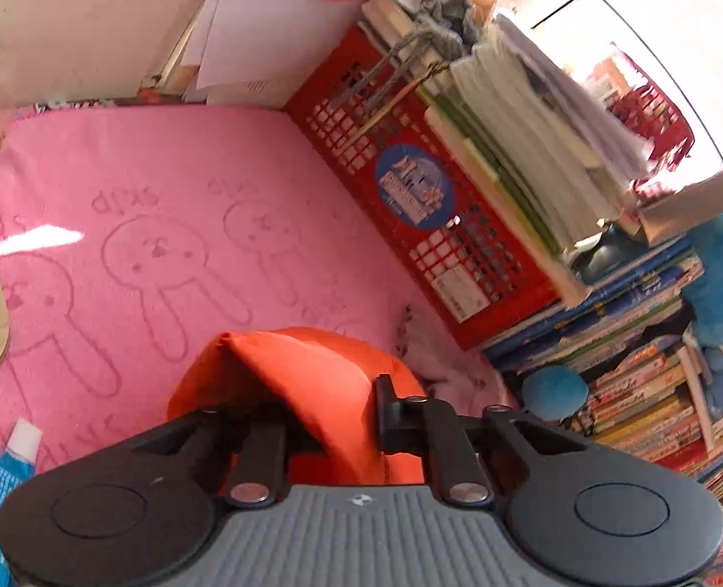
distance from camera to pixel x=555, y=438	76 mm
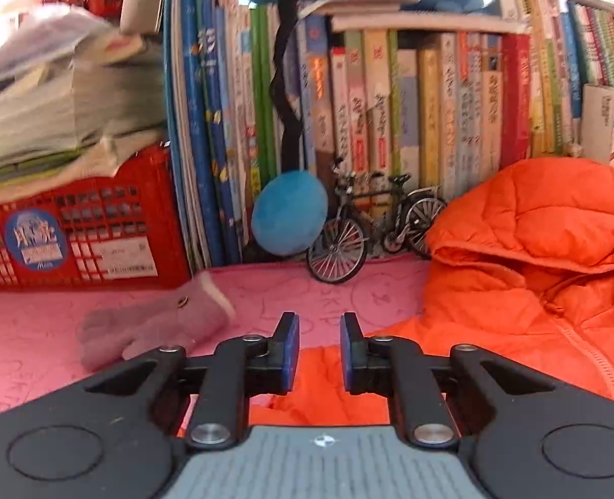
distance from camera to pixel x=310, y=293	334 mm
